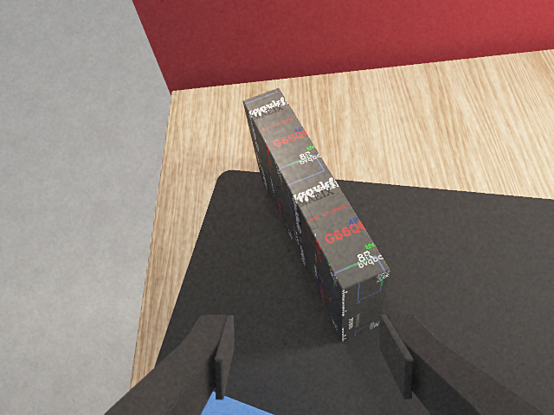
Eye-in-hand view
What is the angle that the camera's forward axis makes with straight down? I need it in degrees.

About 34 degrees

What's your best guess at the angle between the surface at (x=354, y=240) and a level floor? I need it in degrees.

About 0 degrees

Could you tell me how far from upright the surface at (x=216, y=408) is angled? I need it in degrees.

About 90 degrees

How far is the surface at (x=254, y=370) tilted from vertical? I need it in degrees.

About 90 degrees

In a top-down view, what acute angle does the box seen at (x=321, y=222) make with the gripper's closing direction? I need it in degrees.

About 68 degrees

